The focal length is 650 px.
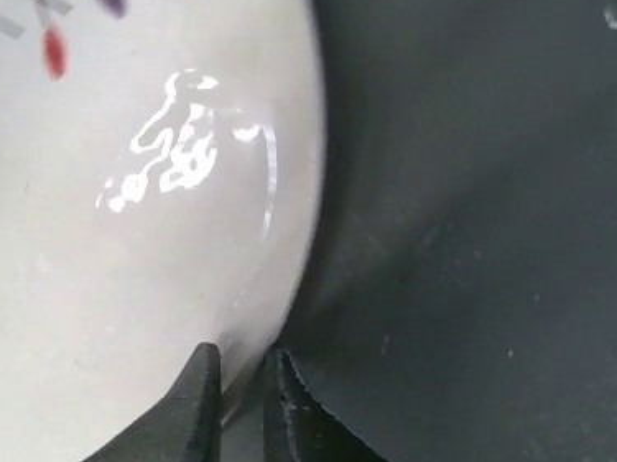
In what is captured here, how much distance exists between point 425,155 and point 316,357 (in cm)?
5.3

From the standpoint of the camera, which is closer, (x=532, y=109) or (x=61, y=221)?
(x=532, y=109)

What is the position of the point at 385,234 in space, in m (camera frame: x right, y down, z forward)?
(0.017, 0.001, 0.147)

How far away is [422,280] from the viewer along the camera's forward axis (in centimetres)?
14.5

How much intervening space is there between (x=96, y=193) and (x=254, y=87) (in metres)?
0.05

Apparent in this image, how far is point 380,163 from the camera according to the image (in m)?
0.15

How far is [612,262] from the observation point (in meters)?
0.14

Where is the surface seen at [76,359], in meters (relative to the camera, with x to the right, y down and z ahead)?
(-0.060, 0.033, 0.160)

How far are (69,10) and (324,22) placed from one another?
2.49 inches

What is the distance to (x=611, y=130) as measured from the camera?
13.5 centimetres

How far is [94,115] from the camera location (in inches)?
6.17

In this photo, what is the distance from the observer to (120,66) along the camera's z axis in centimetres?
15.4

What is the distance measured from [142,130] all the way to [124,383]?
0.06 m

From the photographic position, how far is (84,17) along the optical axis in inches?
6.18

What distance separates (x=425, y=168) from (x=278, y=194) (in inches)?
1.29

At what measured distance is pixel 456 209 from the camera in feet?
0.47

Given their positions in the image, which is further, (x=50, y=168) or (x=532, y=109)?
(x=50, y=168)

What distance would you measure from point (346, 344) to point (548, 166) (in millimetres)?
58

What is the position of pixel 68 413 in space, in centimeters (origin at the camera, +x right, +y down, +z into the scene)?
(-6.3, 4.8, 16.1)

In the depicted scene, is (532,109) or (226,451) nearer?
(532,109)

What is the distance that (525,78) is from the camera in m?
0.14
